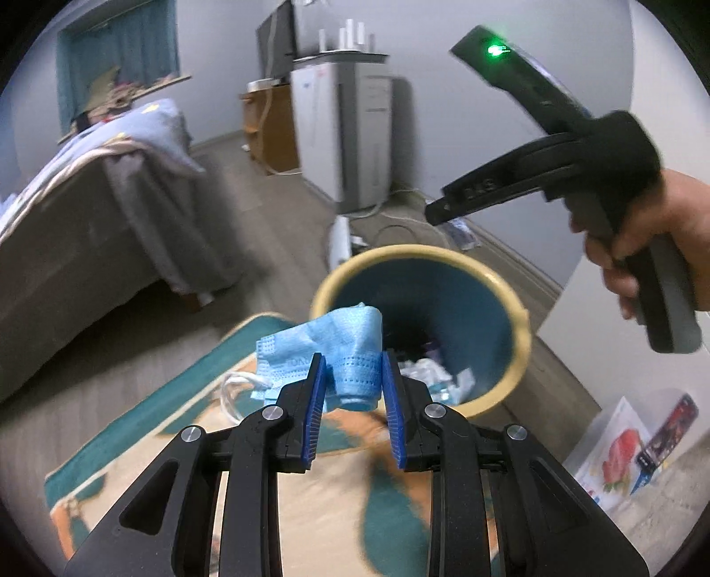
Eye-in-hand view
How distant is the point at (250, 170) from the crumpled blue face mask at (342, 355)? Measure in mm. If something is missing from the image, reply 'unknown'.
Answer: 1671
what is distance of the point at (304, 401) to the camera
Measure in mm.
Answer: 85
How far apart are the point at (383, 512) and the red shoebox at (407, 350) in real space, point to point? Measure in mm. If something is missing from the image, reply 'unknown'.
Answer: unknown
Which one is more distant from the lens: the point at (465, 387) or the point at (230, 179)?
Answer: point at (230, 179)
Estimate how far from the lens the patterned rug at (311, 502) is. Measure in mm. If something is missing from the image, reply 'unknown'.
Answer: 185
